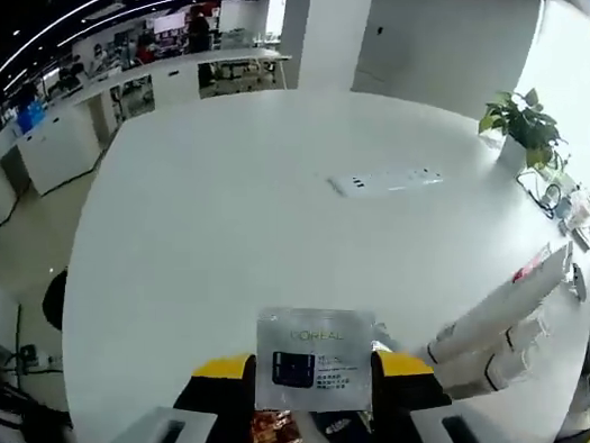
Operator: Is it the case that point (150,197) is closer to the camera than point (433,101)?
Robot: Yes.
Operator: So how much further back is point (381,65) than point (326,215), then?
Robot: 2.150 meters.
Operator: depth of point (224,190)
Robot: 0.350 meters.
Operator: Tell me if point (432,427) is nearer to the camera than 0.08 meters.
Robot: Yes.
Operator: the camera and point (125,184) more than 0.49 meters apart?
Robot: No.
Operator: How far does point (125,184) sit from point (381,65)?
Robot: 3.234 meters.
